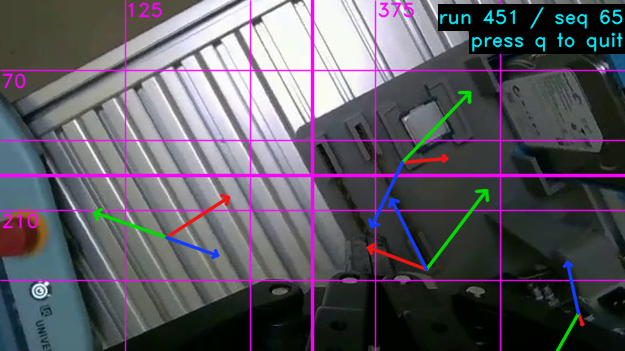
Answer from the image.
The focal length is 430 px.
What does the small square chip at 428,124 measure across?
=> 3.3 cm.
